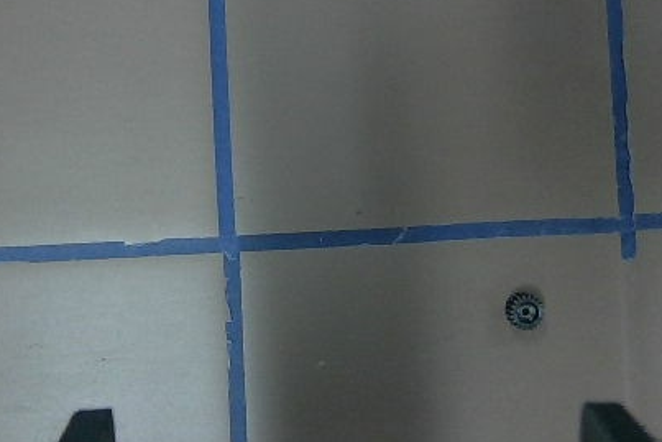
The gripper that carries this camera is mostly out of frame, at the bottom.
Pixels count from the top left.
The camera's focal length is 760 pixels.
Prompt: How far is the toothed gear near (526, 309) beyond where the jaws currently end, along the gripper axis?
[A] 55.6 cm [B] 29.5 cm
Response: B

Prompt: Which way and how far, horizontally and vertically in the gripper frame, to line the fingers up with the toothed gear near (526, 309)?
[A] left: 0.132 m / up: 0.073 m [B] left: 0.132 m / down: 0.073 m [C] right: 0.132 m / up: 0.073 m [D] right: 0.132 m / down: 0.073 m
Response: D

